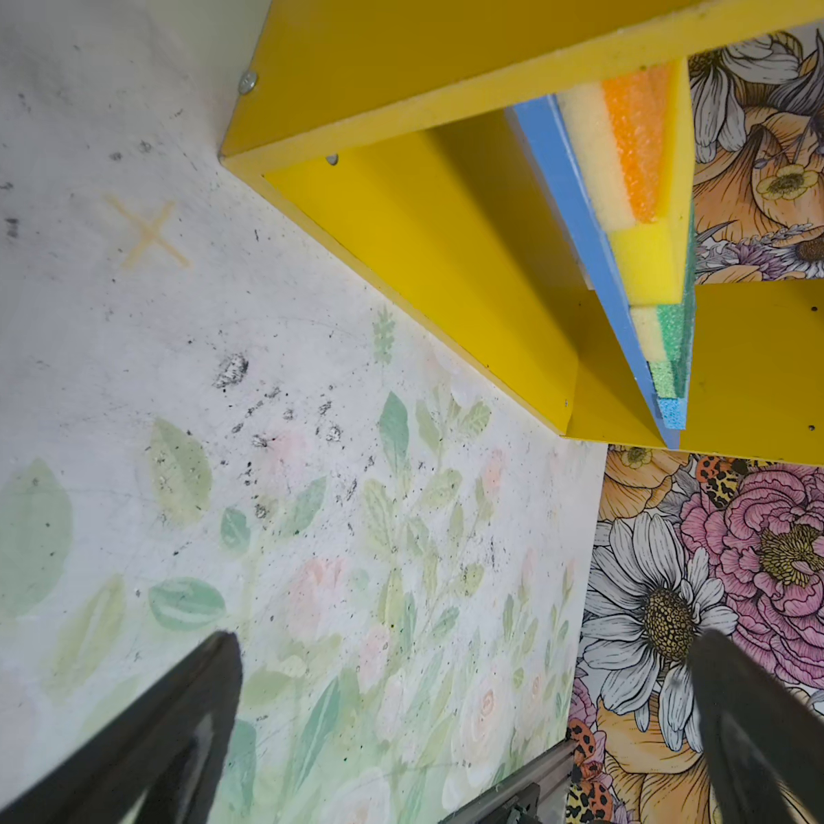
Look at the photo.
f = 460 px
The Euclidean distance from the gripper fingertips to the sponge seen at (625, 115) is 14.6 cm.
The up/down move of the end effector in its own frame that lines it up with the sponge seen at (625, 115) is 9.6 cm up.
